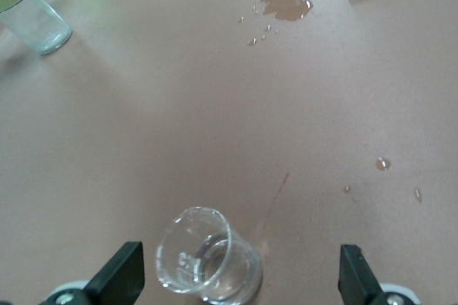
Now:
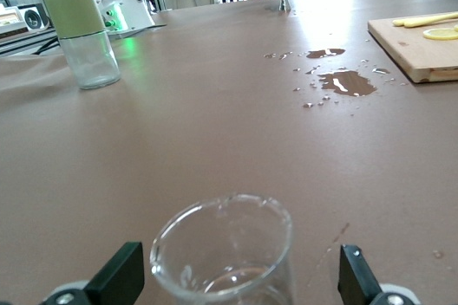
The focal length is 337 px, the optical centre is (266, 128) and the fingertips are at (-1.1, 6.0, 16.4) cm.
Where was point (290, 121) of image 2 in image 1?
[238, 67]
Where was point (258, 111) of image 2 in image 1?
[209, 58]
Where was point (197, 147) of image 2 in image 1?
[165, 114]
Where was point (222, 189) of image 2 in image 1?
[191, 158]
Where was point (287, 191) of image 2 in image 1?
[241, 150]
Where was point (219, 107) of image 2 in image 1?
[175, 57]
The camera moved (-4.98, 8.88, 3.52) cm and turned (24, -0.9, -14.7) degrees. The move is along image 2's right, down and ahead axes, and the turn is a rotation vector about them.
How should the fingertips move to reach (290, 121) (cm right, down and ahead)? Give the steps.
Match in image 1: (238, 67)
Lens distortion: small
Without the rotation = (238, 67) rotated by (-24, 0.9, 14.7) degrees = (241, 204)
Shift in y = 204 - 121 = 83 px
Pixels from centre = 204 - 128 = 76 px
Depth = (focal length × move down - pixels from centre × move ahead) / shift = (337 × 8.88 - 76 × 3.52) / 83 = (2992.56 - 267.52) / 83 = 2725.04 / 83 = 32.8 cm
Right of the camera = (x - centre x) × depth / focal length = (290 - 266) × 32.8 / 337 = 2.3 cm
Down from the camera = (y - centre y) × depth / focal length = (121 - 128) × 32.8 / 337 = -0.7 cm
Offset = (right, down, depth) - fingertips = (2.3, -0.7, 32.8) - (-1.1, 6.0, 16.4) = (3.4, -6.7, 16.4) cm
Would the fingertips close on that exact spot? no
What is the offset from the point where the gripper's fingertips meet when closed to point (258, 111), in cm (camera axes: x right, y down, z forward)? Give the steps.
Match in image 1: (209, 58)
Lens distortion: small
Without the rotation = (209, 58) rotated by (-24, 0.9, 14.7) degrees = (216, 188)
Shift in y = 188 - 111 = 77 px
Pixels from centre = 188 - 128 = 60 px
Depth = (focal length × move down - pixels from centre × move ahead) / shift = (337 × 8.88 - 60 × 3.52) / 77 = (2992.56 - 211.2) / 77 = 2781.36 / 77 = 36.1 cm
Right of the camera = (x - centre x) × depth / focal length = (258 - 266) × 36.1 / 337 = -0.9 cm
Down from the camera = (y - centre y) × depth / focal length = (111 - 128) × 36.1 / 337 = -1.8 cm
Offset = (right, down, depth) - fingertips = (-0.9, -1.8, 36.1) - (-1.1, 6.0, 16.4) = (0.2, -7.8, 19.7) cm
Would the fingertips close on that exact spot? no
